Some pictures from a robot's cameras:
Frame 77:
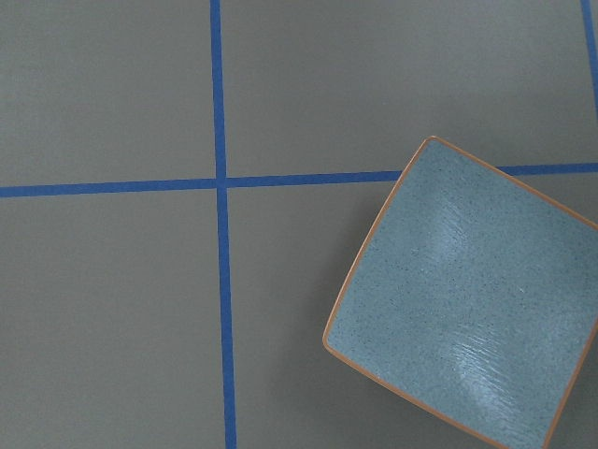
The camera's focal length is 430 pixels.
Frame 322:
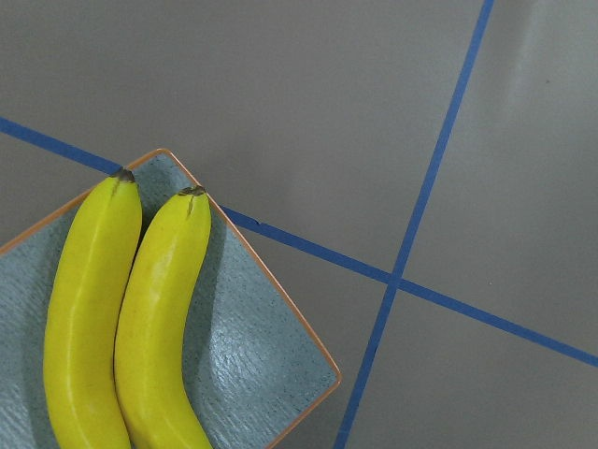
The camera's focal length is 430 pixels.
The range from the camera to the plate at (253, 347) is 30.9 cm.
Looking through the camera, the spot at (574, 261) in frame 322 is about 44.6 cm away.
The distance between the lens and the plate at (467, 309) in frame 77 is 38.5 cm.
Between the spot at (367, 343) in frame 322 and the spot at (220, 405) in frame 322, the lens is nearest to the spot at (220, 405) in frame 322.
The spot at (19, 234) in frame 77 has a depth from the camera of 41.2 cm.
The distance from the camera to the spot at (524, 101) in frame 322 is 43.6 cm.
